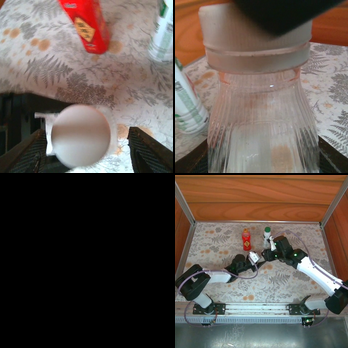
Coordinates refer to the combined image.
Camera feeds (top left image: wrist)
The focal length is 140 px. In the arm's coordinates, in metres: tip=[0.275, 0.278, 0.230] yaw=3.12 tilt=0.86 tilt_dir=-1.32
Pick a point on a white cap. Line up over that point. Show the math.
White cap: at (80, 135)
Going straight down, the gripper lands at: (87, 134)
Gap right in the image: about -0.001 m
Gap up in the image: about -0.001 m
Image right, in the arm's axes = (cos(yaw), sin(yaw)) = (cos(3.12), sin(3.12)) = (-1.000, 0.022)
Image up, in the arm's axes = (-sin(yaw), cos(yaw)) = (-0.022, -1.000)
Move = gap right * image right + gap up * image up = -0.001 * (-1.000, 0.022) + (-0.001) * (-0.022, -1.000) = (0.001, 0.001) m
New position = tip + move = (0.275, 0.278) + (0.001, 0.001) = (0.276, 0.279) m
Distance to move = sqrt(0.001^2 + 0.001^2) = 0.001 m
Lined up before the move (within 0.02 m)? 0.001 < 0.02, so yes
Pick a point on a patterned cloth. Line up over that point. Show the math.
Patterned cloth: at (77, 75)
Going straight down, the gripper lands at: (87, 134)
Gap right in the image: about -0.091 m
Gap up in the image: about 0.152 m
Image right, in the arm's axes = (cos(yaw), sin(yaw)) = (cos(3.12), sin(3.12)) = (-1.000, 0.022)
Image up, in the arm's axes = (-sin(yaw), cos(yaw)) = (-0.022, -1.000)
Move = gap right * image right + gap up * image up = -0.091 * (-1.000, 0.022) + 0.152 * (-0.022, -1.000) = (0.088, -0.154) m
New position = tip + move = (0.275, 0.278) + (0.088, -0.154) = (0.363, 0.124) m
Distance to move = sqrt(0.088^2 + (-0.154)^2) = 0.177 m
Lined up before the move (within 0.02 m)? 0.177 >= 0.02, so no
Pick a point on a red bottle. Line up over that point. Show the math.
Red bottle: at (88, 25)
Going straight down, the gripper lands at: (87, 134)
Gap right in the image: about -0.027 m
Gap up in the image: about 0.196 m
Image right, in the arm's axes = (cos(yaw), sin(yaw)) = (cos(3.12), sin(3.12)) = (-1.000, 0.022)
Image up, in the arm's axes = (-sin(yaw), cos(yaw)) = (-0.022, -1.000)
Move = gap right * image right + gap up * image up = -0.027 * (-1.000, 0.022) + 0.196 * (-0.022, -1.000) = (0.023, -0.197) m
New position = tip + move = (0.275, 0.278) + (0.023, -0.197) = (0.298, 0.081) m
Distance to move = sqrt(0.023^2 + (-0.197)^2) = 0.198 m
Lined up before the move (within 0.02 m)? 0.198 >= 0.02, so no
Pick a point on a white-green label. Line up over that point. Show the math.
White-green label: at (172, 29)
Going straight down, the gripper lands at: (87, 134)
Gap right in the image: about 0.105 m
Gap up in the image: about 0.151 m
Image right, in the arm's axes = (cos(yaw), sin(yaw)) = (cos(3.12), sin(3.12)) = (-1.000, 0.022)
Image up, in the arm's axes = (-sin(yaw), cos(yaw)) = (-0.022, -1.000)
Move = gap right * image right + gap up * image up = 0.105 * (-1.000, 0.022) + 0.151 * (-0.022, -1.000) = (-0.108, -0.149) m
New position = tip + move = (0.275, 0.278) + (-0.108, -0.149) = (0.167, 0.129) m
Distance to move = sqrt((-0.108)^2 + (-0.149)^2) = 0.184 m
Lined up before the move (within 0.02 m)? 0.184 >= 0.02, so no
